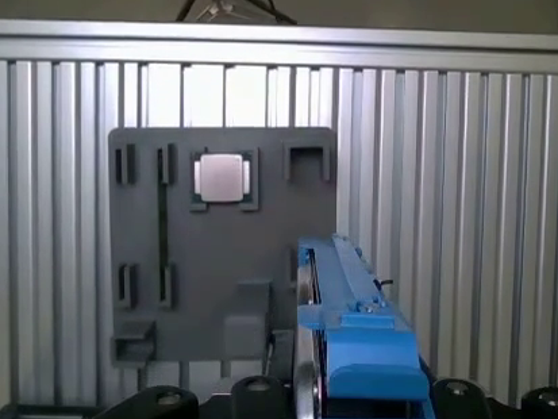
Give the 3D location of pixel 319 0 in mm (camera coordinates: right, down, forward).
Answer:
(98, -502, 1267)

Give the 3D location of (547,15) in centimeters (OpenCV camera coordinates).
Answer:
(66.1, -47.6, 127.0)

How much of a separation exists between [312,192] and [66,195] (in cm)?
22.5

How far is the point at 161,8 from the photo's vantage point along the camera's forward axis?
4.158 ft

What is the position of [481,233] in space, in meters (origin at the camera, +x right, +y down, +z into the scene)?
(0.193, 0.023, 0.504)

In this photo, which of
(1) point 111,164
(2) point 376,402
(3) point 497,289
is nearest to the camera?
(2) point 376,402

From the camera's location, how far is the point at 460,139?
498 mm

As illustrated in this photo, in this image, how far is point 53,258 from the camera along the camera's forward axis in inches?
19.65

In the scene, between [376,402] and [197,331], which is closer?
[376,402]

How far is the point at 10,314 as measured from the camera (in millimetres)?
502

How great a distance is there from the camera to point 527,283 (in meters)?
0.506

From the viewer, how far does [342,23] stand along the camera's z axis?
1.274m

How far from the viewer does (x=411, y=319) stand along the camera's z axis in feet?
1.658

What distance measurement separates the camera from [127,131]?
1.589 feet

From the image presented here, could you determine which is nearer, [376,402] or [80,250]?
[376,402]

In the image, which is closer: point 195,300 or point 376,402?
point 376,402

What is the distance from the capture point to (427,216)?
1.644 ft

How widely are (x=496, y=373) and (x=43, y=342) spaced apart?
42.8 cm

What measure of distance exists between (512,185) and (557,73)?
11.5 centimetres

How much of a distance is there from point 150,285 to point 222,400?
1.268 feet

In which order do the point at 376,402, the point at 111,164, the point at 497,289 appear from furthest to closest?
the point at 497,289 → the point at 111,164 → the point at 376,402

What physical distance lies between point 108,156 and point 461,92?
32.9cm

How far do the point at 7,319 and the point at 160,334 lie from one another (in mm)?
142
